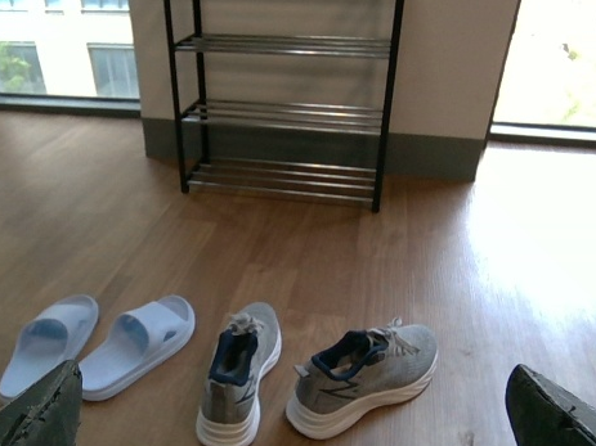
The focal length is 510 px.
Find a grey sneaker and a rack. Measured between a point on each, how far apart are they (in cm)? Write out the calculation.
Grey sneaker: at (376, 366), depth ≈ 69.2 cm
Rack: at (339, 183), depth ≈ 139.0 cm
Offset in the image plane ≈ 36.4 cm
Depth offset = 139.0 - 69.2 = 69.8 cm
Straight-line distance = √(offset in the image plane² + depth offset²) = √(36.4² + 69.8²) = 78.7 cm
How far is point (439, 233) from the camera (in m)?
1.15
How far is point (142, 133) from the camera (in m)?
1.75
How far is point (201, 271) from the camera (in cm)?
102.8
